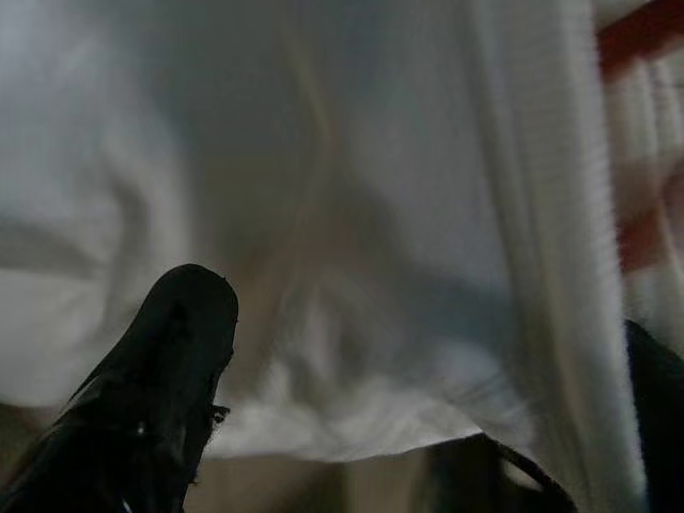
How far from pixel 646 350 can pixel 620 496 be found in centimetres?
2.2

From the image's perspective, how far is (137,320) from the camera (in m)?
0.078

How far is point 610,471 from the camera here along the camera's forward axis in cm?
6.5

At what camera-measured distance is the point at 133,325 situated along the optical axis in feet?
0.251

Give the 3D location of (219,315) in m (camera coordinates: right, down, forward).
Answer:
(-0.025, 0.013, 0.088)

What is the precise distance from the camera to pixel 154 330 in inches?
2.86

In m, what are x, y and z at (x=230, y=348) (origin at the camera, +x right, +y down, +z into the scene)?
(-0.024, 0.021, 0.092)

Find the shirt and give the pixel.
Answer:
(353,215)

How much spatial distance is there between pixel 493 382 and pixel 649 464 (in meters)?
0.026

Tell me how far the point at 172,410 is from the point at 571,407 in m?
0.064

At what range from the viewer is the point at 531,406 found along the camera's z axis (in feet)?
0.249

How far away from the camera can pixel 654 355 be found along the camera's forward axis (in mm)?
66

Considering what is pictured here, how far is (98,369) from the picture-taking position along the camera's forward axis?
0.222 feet

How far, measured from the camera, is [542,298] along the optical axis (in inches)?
2.70

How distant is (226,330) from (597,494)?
0.071 meters
